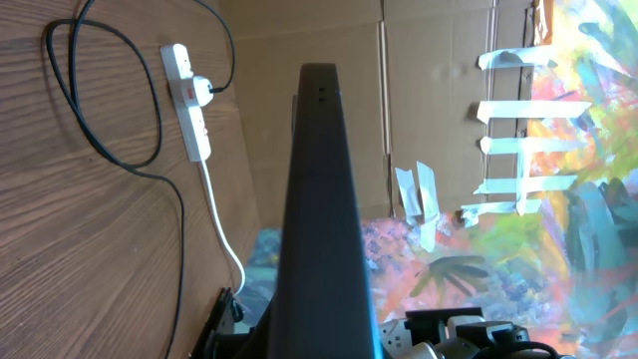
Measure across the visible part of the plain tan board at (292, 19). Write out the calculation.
Actual span ≈ 42.8 cm
Opposite edges: (226, 19), (380, 19)
Span in pixels = 380 - 226 = 154 px
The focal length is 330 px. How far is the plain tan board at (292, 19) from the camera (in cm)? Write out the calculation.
Depth = focal length * actual span / span in pixels = 330 * 42.8 / 154 = 91.7 cm
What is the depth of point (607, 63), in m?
0.927
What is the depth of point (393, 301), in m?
1.218
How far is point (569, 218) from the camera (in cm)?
109.6
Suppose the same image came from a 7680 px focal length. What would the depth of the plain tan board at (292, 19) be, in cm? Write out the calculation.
Depth = focal length * actual span / span in pixels = 7680 * 42.8 / 154 = 2134.4 cm
